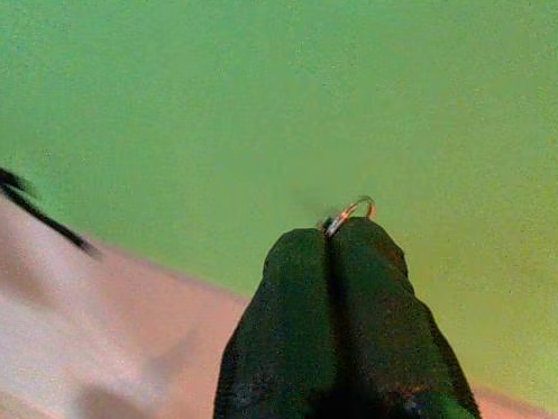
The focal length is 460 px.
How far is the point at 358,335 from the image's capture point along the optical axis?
6.3 centimetres

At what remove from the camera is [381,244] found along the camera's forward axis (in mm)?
84

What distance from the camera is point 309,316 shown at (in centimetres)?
6.5

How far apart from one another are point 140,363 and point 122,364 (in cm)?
3.6

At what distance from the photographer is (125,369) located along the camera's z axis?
1.564ft

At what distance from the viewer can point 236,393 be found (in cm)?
6.1

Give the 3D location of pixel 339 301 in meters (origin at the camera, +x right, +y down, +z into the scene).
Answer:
(0.010, 0.014, 0.072)

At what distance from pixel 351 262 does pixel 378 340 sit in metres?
0.02

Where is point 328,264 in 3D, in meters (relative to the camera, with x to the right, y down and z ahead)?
(0.009, 0.010, 0.083)

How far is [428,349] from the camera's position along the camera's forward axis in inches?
2.44

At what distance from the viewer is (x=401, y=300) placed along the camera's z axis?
2.68 inches

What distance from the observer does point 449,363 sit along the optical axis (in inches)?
2.47

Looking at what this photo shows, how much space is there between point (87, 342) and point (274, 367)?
474 mm

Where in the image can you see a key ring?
(351, 208)
